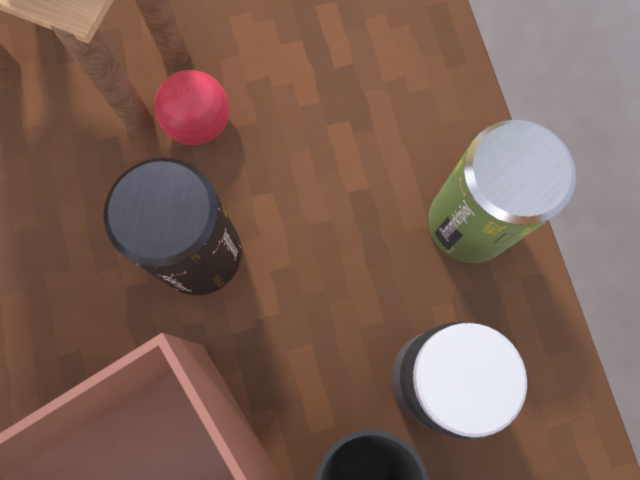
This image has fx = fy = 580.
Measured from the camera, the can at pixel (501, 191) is 33.7 cm away.
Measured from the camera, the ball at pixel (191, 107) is 42.2 cm away.
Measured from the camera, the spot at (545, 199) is 33.6 cm away.
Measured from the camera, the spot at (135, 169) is 33.8 cm away.
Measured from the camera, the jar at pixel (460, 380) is 33.4 cm away.
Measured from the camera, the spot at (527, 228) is 34.6 cm away.
